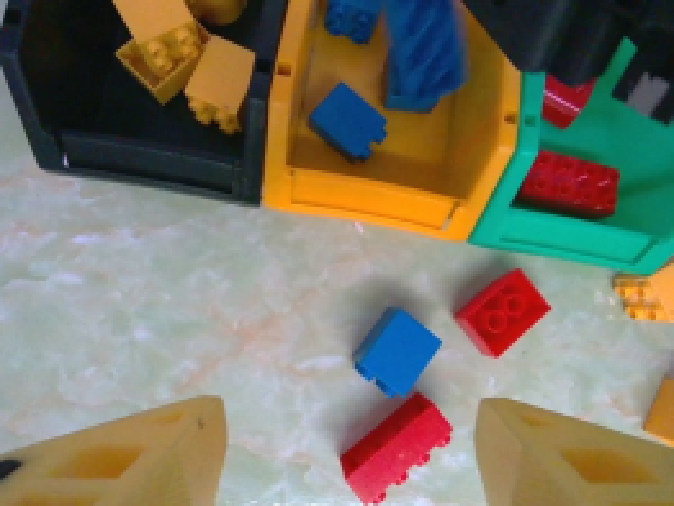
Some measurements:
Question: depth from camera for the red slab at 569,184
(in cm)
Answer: 27.4 centimeters

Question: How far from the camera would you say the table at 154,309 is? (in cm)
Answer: 26.7 centimeters

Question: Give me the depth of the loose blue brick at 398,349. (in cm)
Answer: 24.7 centimeters

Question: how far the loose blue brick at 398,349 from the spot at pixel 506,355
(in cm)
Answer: 8.6 centimeters

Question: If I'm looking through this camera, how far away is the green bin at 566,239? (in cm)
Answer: 25.6 centimeters

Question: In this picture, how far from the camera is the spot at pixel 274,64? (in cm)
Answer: 20.7 centimeters

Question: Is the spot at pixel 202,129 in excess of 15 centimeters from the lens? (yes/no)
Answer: yes

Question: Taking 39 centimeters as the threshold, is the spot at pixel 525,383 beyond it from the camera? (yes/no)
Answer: no

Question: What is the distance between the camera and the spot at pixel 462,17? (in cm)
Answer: 28.4 centimeters

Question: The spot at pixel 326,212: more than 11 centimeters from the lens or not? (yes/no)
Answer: yes

